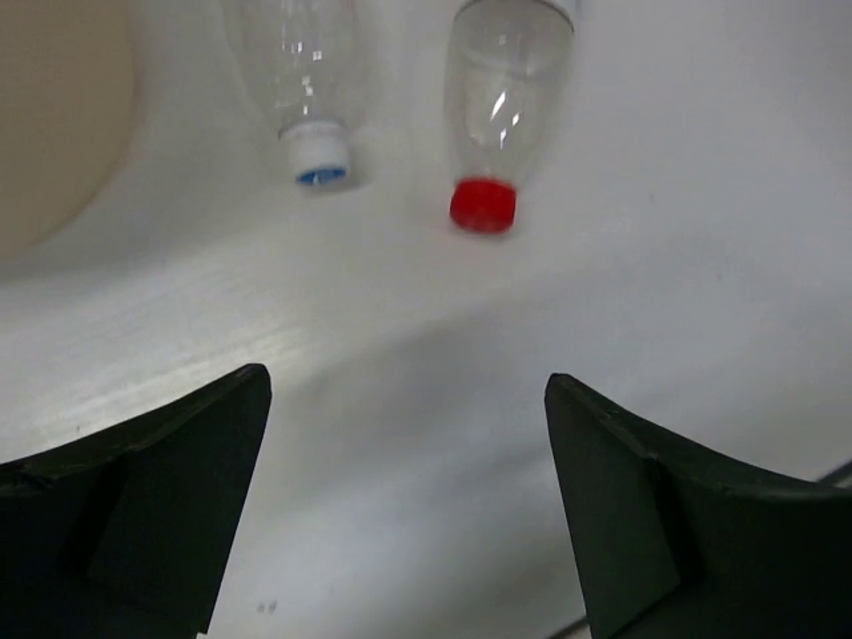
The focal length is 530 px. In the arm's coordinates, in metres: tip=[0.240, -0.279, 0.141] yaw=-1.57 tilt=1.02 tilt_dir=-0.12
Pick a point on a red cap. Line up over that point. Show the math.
Red cap: at (482, 204)
Spot straight below the gripper: (369, 385)
Gap right in the image ~ 0.047 m
Gap up in the image ~ 0.084 m
Image right, in the arm's axes = (cos(yaw), sin(yaw)) = (cos(-1.57), sin(-1.57)) = (0.001, -1.000)
Image up, in the arm's axes = (-sin(yaw), cos(yaw)) = (1.000, 0.001)
Move = gap right * image right + gap up * image up = 0.047 * (0.001, -1.000) + 0.084 * (1.000, 0.001) = (0.084, -0.047) m
New position = tip + move = (0.240, -0.279) + (0.084, -0.047) = (0.324, -0.326) m
Length of the move = sqrt(0.084**2 + (-0.047)**2) = 0.096 m
Lined up to begin with (within 0.02 m)? 0.096 >= 0.02, so no
